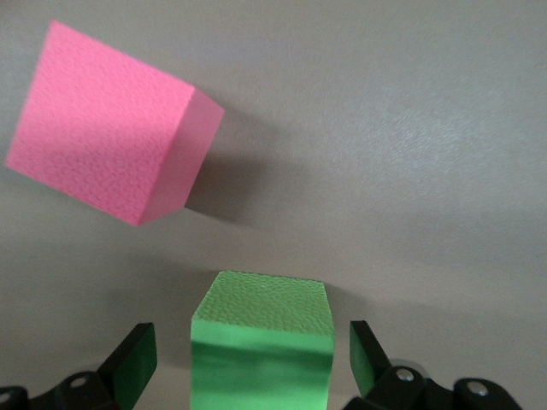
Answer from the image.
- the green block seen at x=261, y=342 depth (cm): 13.0
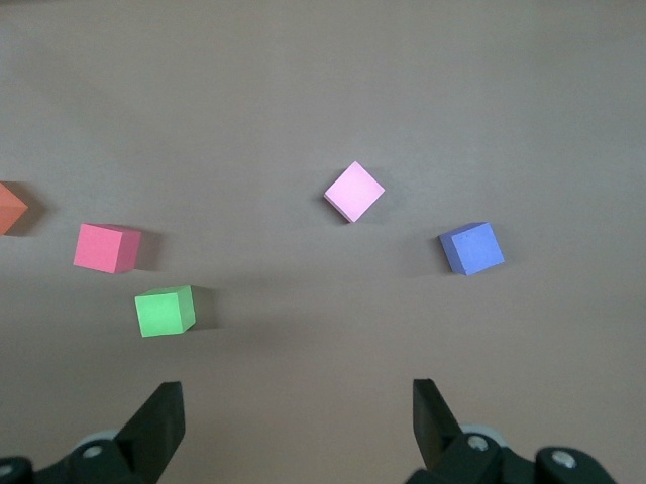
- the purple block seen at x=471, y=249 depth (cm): 54.6
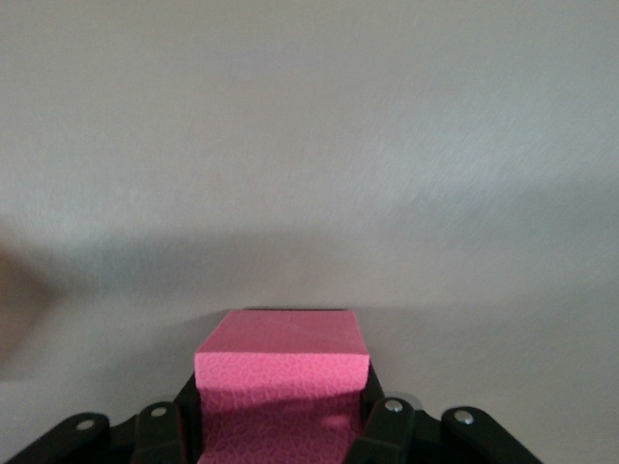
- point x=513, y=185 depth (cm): 18.6
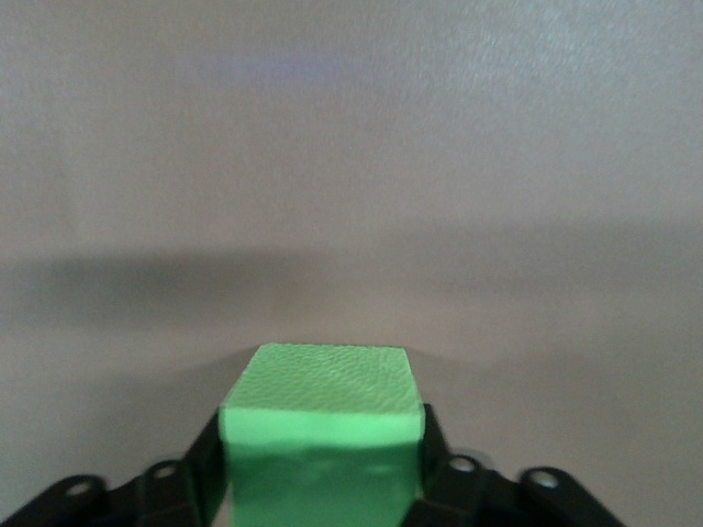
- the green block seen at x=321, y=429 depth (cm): 12.6
